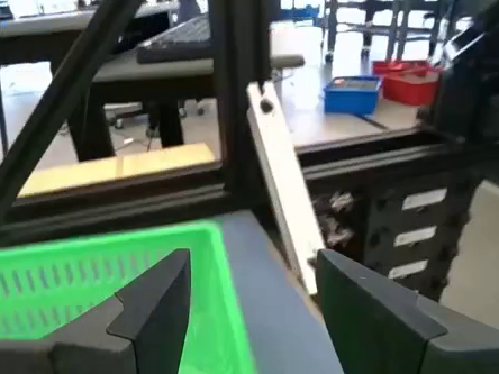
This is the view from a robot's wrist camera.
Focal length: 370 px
### can u tell if the green basket at x=9, y=292 is left or right of gripper
left

### What's the along-axis gap between the gripper tips and the green basket at x=9, y=292? Roughly is fine.
3 inches

### vertical gripper-frame offset to the green basket at x=9, y=292? Roughly is fine.
down 2 inches

